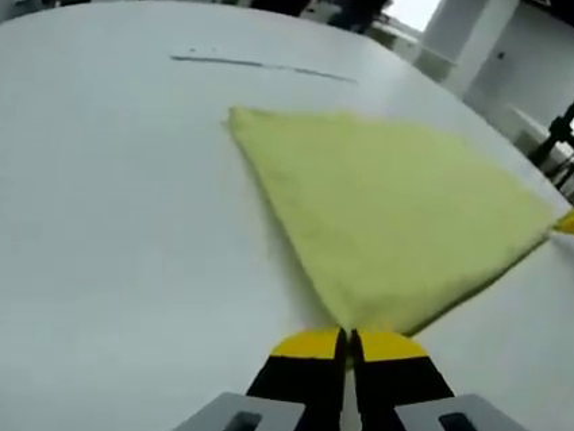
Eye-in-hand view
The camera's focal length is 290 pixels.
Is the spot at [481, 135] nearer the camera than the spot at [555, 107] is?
yes
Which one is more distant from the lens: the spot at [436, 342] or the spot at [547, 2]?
the spot at [547, 2]
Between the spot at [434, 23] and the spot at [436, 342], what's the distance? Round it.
503 centimeters
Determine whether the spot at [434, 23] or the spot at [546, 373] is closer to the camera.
the spot at [546, 373]
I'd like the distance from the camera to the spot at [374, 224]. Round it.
18 centimeters
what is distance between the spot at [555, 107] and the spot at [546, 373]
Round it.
495 centimeters
